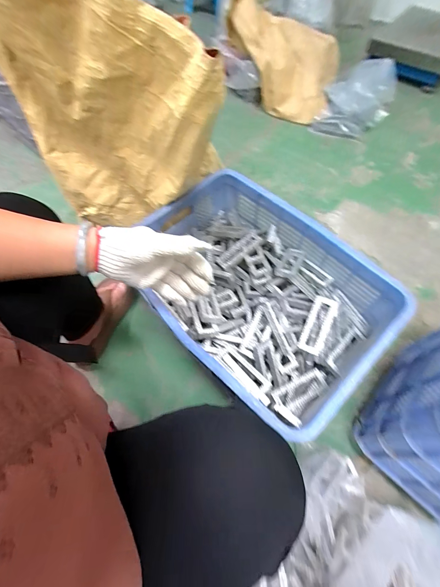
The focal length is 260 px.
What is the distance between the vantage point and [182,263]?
0.381m

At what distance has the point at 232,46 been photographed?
1195 millimetres

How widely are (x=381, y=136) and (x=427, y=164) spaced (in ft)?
0.775

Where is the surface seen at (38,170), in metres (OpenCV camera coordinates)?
(-0.780, -0.524, 1.137)

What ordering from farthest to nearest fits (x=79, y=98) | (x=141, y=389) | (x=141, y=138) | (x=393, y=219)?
(x=393, y=219), (x=141, y=389), (x=141, y=138), (x=79, y=98)

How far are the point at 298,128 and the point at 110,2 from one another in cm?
109.4

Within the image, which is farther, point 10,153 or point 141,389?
point 10,153

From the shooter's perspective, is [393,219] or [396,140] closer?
[393,219]

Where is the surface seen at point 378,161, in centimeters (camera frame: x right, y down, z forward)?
(68.6, -57.2, 115.1)

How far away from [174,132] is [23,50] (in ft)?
0.728

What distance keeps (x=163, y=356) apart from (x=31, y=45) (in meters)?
0.627

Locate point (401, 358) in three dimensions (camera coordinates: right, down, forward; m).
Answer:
(0.453, 0.164, 0.652)

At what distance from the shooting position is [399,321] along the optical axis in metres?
0.452

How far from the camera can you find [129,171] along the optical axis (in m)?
0.592

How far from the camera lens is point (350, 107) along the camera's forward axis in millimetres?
1182

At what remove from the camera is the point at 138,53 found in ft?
1.166

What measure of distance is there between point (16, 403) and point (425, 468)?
1.968 ft

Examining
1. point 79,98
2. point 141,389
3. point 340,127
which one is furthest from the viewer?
point 340,127

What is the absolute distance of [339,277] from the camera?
1.937ft

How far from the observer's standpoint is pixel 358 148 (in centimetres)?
109.4

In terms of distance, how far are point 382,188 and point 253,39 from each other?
32.29 inches

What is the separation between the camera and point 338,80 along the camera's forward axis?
1.171 meters

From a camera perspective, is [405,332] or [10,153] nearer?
[405,332]
